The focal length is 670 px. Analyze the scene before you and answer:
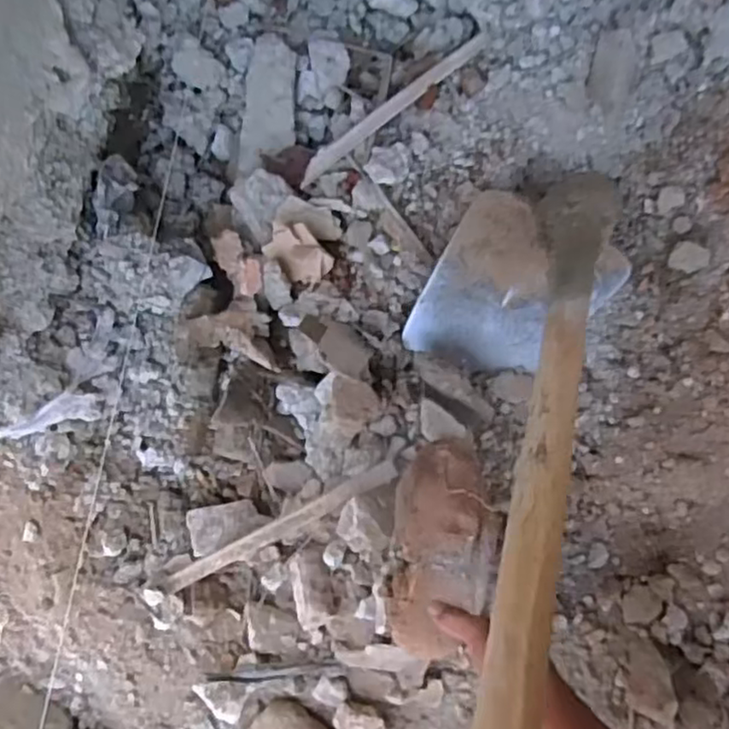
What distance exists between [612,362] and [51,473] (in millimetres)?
628

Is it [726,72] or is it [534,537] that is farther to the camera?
[726,72]

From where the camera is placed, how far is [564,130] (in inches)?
27.80

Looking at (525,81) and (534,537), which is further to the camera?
(525,81)

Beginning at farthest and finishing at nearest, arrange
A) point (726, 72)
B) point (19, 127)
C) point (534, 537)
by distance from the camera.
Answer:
point (726, 72) → point (19, 127) → point (534, 537)

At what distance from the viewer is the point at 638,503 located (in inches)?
29.26

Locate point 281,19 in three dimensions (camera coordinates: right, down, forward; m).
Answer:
(-0.095, -0.395, 0.769)

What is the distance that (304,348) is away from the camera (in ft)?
2.488

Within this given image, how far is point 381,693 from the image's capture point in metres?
0.754

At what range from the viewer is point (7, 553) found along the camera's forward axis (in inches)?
30.12

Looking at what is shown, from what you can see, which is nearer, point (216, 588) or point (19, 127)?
point (19, 127)

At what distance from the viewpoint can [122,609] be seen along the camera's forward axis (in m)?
0.757

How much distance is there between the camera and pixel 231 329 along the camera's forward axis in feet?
2.451

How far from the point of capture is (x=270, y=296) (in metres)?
0.770

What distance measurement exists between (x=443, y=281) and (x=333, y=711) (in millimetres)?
507

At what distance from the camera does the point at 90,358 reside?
73.0 centimetres

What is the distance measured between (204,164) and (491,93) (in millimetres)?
341

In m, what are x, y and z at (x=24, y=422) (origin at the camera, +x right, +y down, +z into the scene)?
(-0.363, 0.061, 0.716)

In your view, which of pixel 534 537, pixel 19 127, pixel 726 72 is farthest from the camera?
pixel 726 72

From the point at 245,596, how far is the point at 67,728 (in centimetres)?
31.2

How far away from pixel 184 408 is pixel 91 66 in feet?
1.204

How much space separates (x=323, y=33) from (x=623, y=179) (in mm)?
376

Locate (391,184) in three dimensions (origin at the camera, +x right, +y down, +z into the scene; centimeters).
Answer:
(2.9, -19.3, 72.0)
